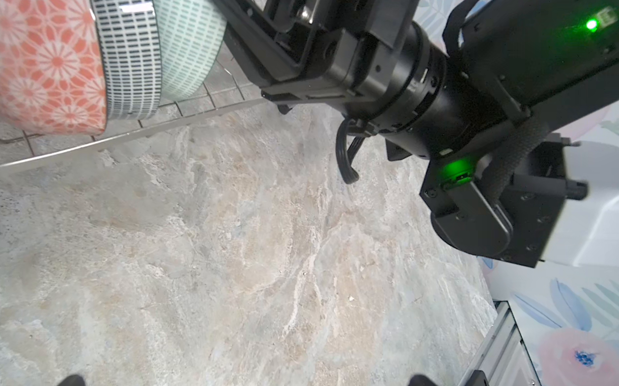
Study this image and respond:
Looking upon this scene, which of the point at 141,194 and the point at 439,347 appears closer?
the point at 141,194

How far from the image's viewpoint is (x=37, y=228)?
18.7cm

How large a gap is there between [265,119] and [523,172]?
0.238 metres

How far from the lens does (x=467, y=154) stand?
0.734ft

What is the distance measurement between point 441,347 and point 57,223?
504mm

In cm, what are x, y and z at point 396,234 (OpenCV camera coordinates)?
(11.9, 5.6, 50.2)

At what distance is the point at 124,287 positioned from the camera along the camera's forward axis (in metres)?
0.217

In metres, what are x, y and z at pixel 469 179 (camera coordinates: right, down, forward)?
(0.092, -0.007, 0.218)

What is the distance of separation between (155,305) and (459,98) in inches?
9.48

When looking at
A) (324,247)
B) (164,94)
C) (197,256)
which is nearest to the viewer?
(164,94)

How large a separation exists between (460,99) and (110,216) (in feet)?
0.799

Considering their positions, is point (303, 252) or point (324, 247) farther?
point (324, 247)

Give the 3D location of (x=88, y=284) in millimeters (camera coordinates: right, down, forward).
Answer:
(-151, 59, 201)

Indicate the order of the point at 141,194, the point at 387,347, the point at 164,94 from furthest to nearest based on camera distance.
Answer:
1. the point at 387,347
2. the point at 141,194
3. the point at 164,94

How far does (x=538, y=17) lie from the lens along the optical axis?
0.169 metres

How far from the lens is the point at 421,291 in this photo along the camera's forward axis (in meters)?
0.507

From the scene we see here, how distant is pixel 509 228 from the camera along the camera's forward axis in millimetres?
230

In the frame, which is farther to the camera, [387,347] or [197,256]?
[387,347]

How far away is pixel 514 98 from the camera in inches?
7.62

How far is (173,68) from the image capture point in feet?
0.505

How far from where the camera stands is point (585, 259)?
0.229m

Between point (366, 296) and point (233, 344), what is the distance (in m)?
0.196

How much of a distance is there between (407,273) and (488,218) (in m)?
0.285
